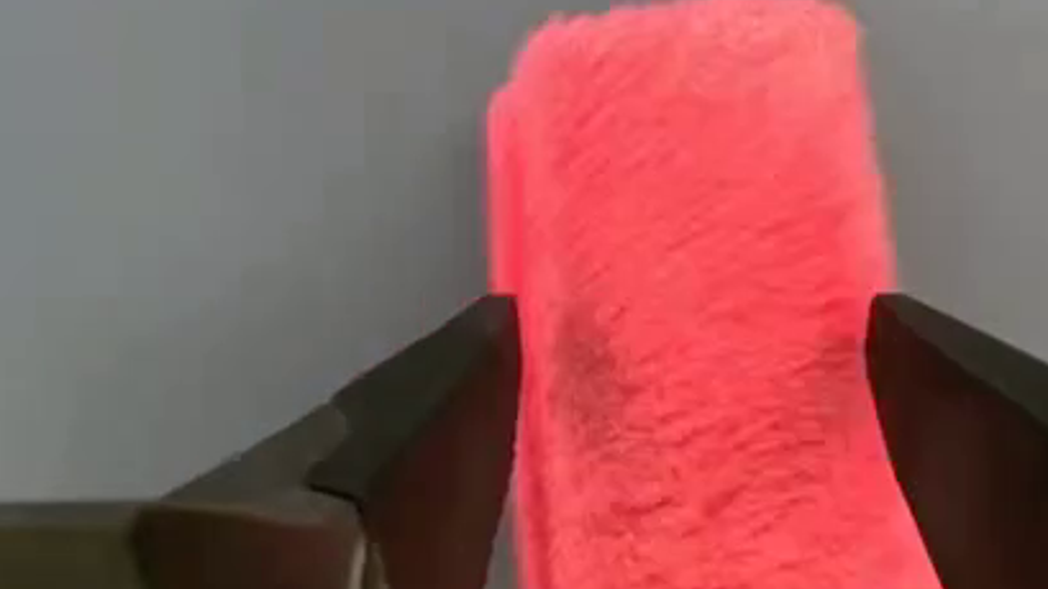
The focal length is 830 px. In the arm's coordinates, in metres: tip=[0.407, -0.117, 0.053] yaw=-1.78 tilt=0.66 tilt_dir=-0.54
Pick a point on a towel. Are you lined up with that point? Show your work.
Towel: pixel (687, 313)
Where the gripper would land if lowered vertically: (678, 340)
Error right in the picture ≈ 0.001 m
Error up in the picture ≈ 0.003 m
Picture right, in the arm's axes = (cos(yaw), sin(yaw)) = (cos(-1.78), sin(-1.78)) = (-0.208, -0.978)
Picture up, in the arm's axes = (-sin(yaw), cos(yaw)) = (0.978, -0.208)
Move = error right × picture right + error up × picture up = 0.001 × (-0.208, -0.978) + 0.003 × (0.978, -0.208) = (0.003, -0.002) m
New position = tip + move = (0.407, -0.117) + (0.003, -0.002) = (0.410, -0.119) m
Distance to move = √(0.003² + (-0.002)²) = 0.004 m
Lined up (within 0.02 m)? 0.004 < 0.02, so yes
